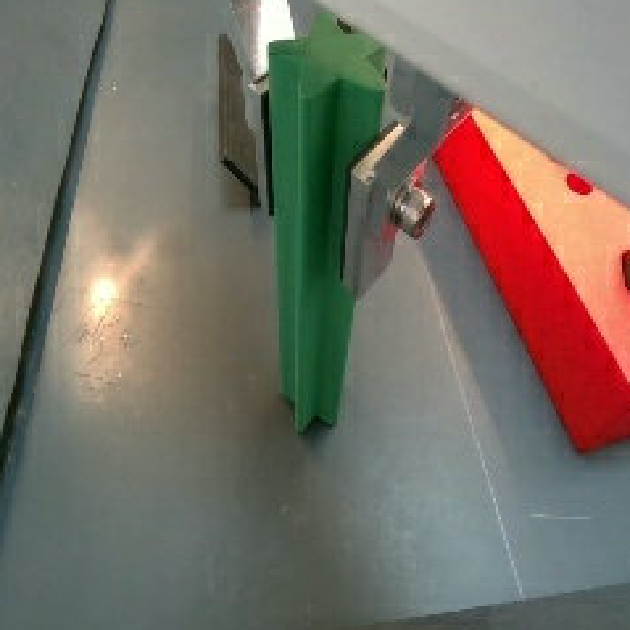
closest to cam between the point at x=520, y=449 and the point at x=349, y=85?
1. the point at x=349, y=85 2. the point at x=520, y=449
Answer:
1
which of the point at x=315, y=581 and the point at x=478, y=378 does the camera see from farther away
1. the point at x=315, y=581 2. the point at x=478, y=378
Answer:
2
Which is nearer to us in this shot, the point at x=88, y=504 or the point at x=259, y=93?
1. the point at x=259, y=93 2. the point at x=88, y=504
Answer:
1
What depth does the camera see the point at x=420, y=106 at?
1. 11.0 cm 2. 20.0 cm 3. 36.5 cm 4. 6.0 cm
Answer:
1
